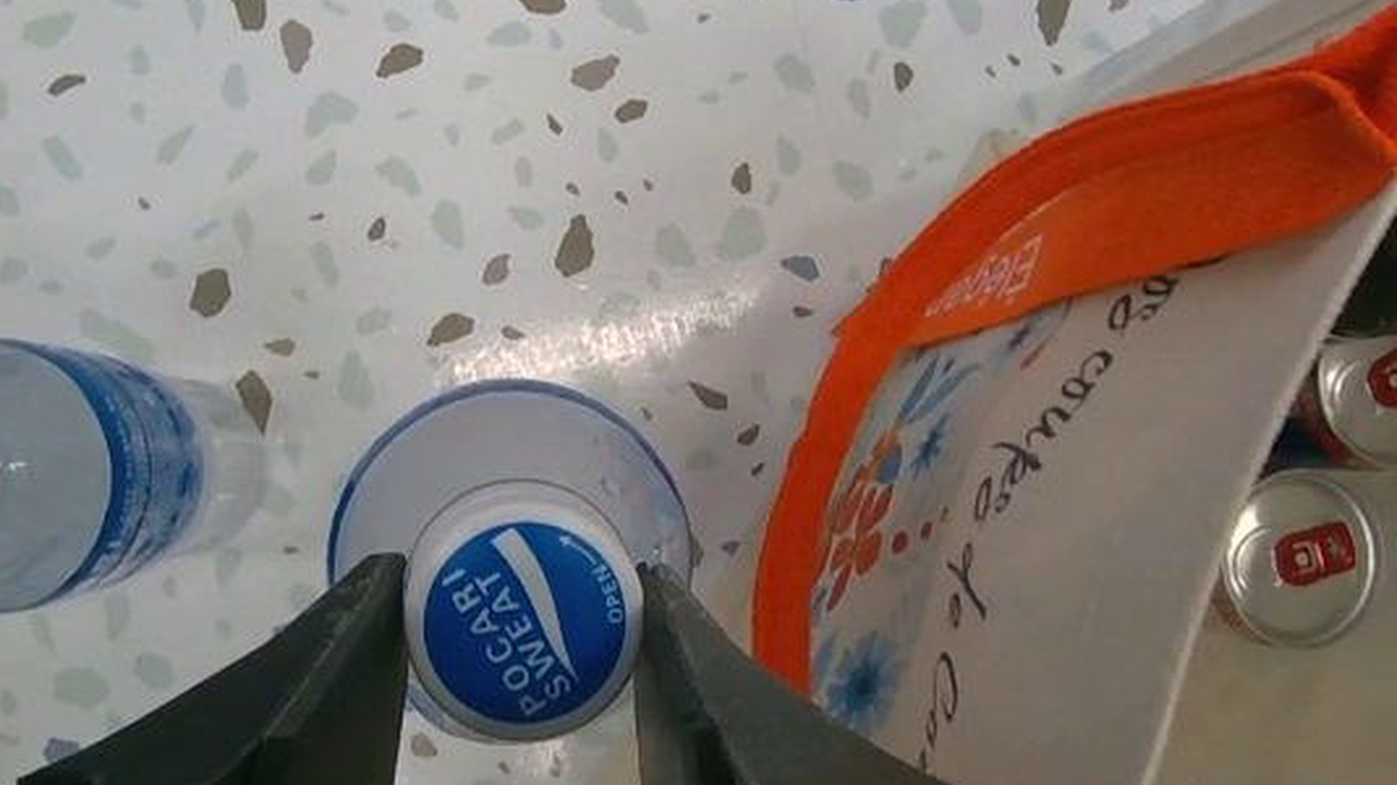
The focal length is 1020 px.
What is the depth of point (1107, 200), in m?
0.250
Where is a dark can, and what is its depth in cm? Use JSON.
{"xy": [1340, 425], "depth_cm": 29.2}
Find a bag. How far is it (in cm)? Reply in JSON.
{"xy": [1058, 388], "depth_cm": 24.1}
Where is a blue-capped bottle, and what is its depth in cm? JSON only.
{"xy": [17, 477], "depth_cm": 20.6}
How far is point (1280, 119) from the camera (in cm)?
19.6
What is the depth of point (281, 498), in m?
0.386
